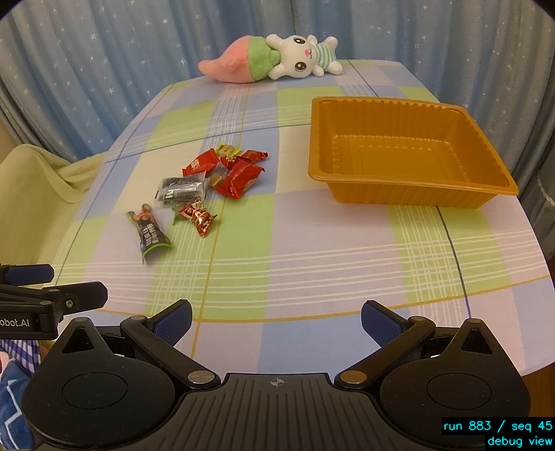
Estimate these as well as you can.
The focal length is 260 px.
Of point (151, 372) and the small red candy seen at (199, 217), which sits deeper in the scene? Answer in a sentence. The small red candy seen at (199, 217) sits farther back.
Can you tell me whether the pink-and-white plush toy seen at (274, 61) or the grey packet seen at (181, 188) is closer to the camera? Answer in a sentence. The grey packet is closer to the camera.
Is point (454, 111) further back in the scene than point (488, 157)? yes
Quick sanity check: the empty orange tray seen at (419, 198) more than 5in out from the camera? yes
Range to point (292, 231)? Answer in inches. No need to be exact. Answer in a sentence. I'd say 12in.
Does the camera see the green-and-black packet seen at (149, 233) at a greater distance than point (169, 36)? no
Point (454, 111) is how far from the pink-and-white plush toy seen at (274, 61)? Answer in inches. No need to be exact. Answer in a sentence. That's roughly 17in.
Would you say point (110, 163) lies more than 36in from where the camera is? no
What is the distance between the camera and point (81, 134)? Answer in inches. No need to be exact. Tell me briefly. Approximately 36in.
